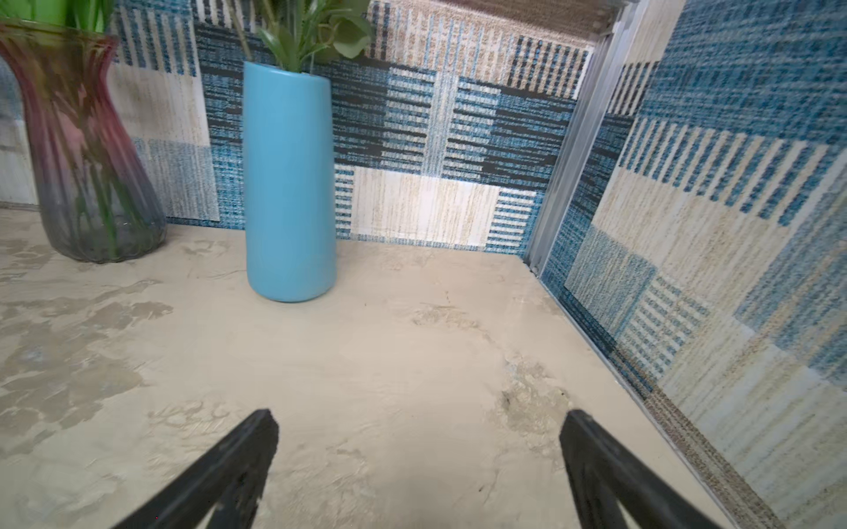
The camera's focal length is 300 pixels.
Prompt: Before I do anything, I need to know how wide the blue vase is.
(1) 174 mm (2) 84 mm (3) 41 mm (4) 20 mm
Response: 2

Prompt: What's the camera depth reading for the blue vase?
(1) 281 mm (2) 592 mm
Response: 1

